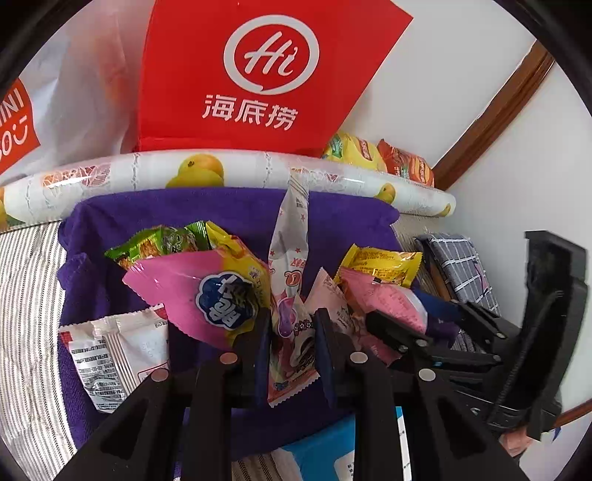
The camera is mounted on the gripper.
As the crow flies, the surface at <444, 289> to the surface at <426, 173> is 29.8 cm.
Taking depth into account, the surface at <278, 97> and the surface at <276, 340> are 21.1 cm apart.
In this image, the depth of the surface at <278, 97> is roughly 18.2 cm.
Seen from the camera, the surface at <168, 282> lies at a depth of 10.7 cm.
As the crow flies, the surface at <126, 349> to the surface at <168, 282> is 4.5 cm.
